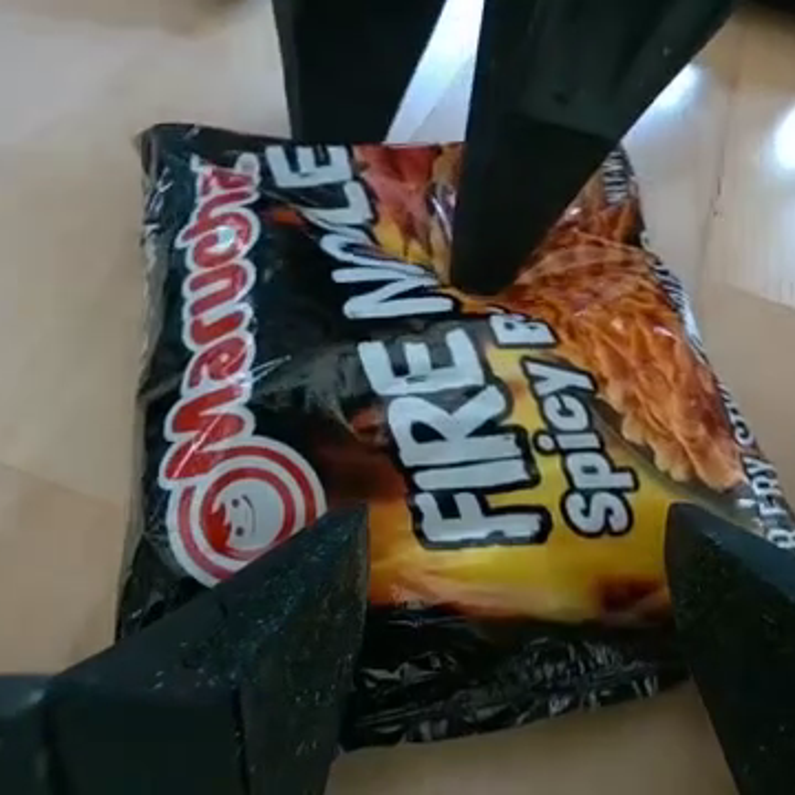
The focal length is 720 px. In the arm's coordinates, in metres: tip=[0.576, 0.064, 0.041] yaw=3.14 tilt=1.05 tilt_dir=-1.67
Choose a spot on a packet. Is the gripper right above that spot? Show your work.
Packet: at (422, 420)
Going straight down, the gripper lands at: (509, 538)
Gap right in the picture ≈ -0.015 m
Gap up in the picture ≈ 0.019 m
Picture right, in the arm's axes = (cos(yaw), sin(yaw)) = (cos(3.14), sin(3.14)) = (-1.000, 0.002)
Picture up, in the arm's axes = (-sin(yaw), cos(yaw)) = (-0.002, -1.000)
Move = gap right * picture right + gap up * picture up = -0.015 * (-1.000, 0.002) + 0.019 * (-0.002, -1.000) = (0.015, -0.019) m
Target = tip + move = (0.576, 0.064) + (0.015, -0.019) = (0.591, 0.045) m
Length of the move = sqrt(0.015^2 + (-0.019)^2) = 0.024 m
Lined up (within 0.02 m)? 0.024 >= 0.02, so no
